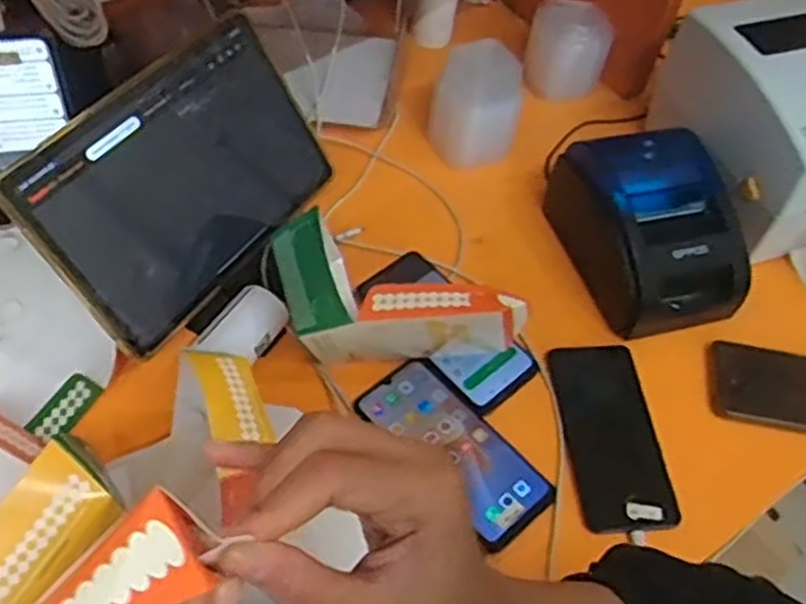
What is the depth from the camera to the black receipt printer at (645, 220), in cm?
73.3
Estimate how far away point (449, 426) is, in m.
0.628
